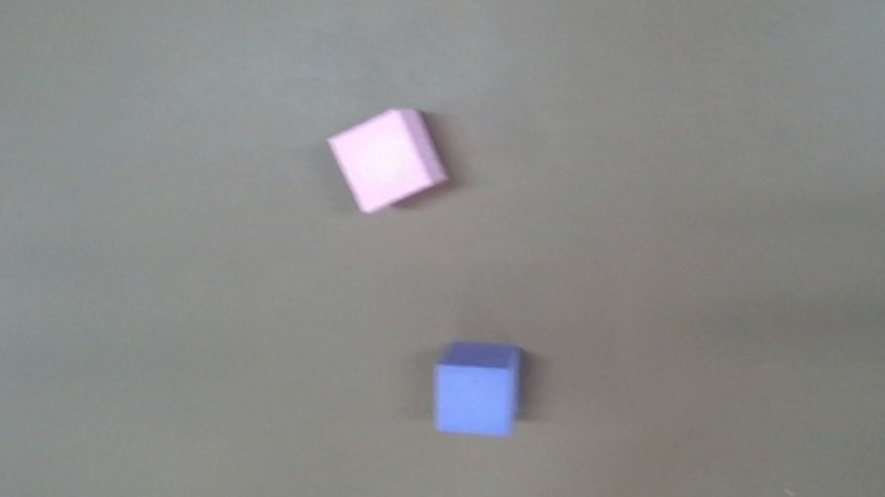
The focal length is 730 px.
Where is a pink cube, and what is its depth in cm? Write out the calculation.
Location: (385, 154)
Edge pixels: (346, 177), (430, 139)
Span in the image = sqrt((430 - 346)^2 + (177 - 139)^2) = 92 px
Actual span: about 7.5 cm
Distance = focal length * actual span / span in the image = 730 * 7.5 / 92 = 59.5 cm
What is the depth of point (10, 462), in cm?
73.4
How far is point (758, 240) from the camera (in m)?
0.606
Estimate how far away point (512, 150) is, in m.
0.614
